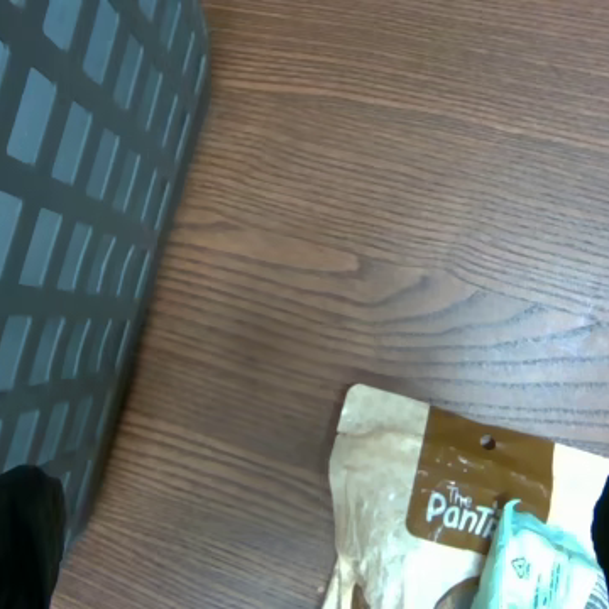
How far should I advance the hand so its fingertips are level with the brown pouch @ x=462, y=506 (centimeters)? 12 centimeters
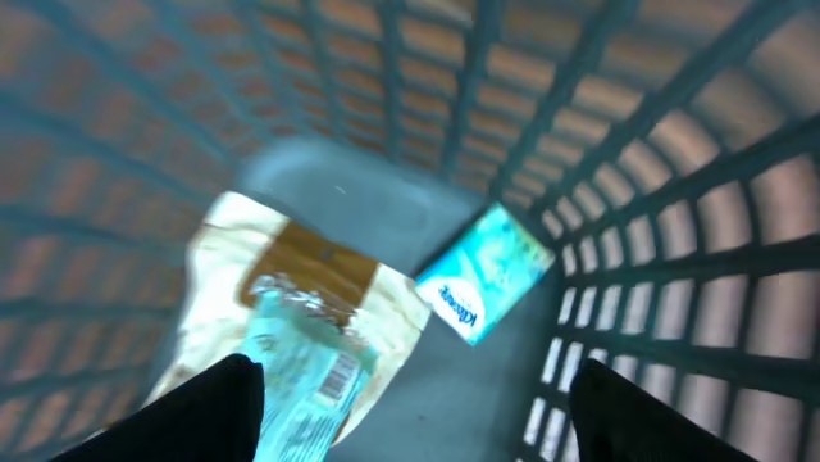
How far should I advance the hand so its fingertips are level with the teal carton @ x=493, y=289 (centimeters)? 14 centimeters
